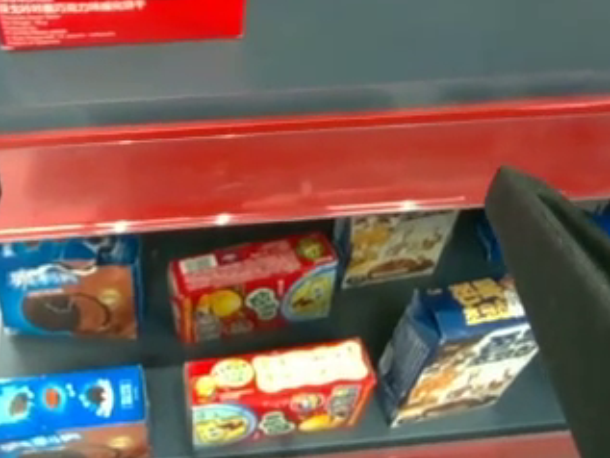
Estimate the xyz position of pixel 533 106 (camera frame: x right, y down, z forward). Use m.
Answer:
(0.081, -0.044, 0.244)

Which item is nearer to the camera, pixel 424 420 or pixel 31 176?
pixel 31 176

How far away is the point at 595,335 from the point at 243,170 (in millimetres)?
143

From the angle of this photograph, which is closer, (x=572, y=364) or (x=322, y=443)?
(x=572, y=364)

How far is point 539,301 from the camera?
11.7cm

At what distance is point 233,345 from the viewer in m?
0.586

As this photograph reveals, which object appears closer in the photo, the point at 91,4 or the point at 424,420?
the point at 91,4

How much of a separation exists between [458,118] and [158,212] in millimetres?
113

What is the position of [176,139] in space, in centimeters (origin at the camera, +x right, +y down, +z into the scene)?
(-4.4, -3.1, 21.2)

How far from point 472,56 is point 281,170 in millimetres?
84

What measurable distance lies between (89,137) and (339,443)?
0.410 metres

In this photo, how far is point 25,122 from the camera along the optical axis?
0.202 meters

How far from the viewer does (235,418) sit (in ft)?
1.614

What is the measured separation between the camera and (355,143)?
0.231 metres

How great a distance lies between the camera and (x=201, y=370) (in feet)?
1.586

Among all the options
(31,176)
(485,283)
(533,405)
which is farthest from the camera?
(533,405)

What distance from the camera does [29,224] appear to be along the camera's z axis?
213mm

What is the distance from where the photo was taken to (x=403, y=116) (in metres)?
0.231

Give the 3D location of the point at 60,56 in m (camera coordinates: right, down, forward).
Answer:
(-0.090, -0.064, 0.221)

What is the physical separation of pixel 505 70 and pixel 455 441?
0.410 m

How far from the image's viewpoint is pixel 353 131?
0.229 metres

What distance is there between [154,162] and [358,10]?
0.108 meters

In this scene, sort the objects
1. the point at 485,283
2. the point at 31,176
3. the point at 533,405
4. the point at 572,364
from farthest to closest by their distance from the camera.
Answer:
the point at 533,405 → the point at 485,283 → the point at 31,176 → the point at 572,364
